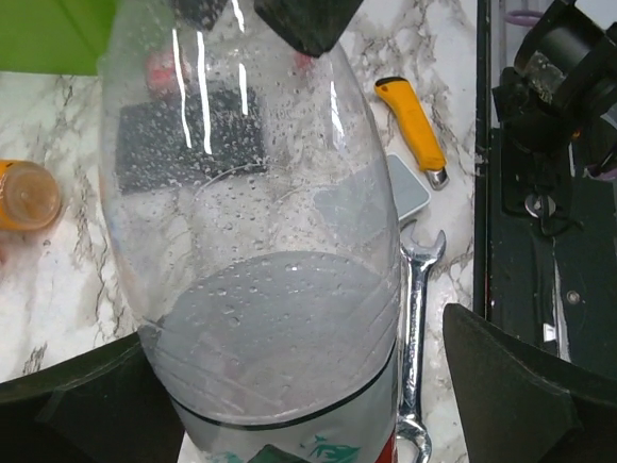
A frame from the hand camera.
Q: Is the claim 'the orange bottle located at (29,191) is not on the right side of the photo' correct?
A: yes
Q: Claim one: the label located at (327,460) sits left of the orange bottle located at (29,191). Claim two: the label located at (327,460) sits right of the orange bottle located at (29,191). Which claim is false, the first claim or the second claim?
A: the first claim
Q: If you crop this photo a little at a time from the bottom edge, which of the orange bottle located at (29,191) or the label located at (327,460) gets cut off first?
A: the label
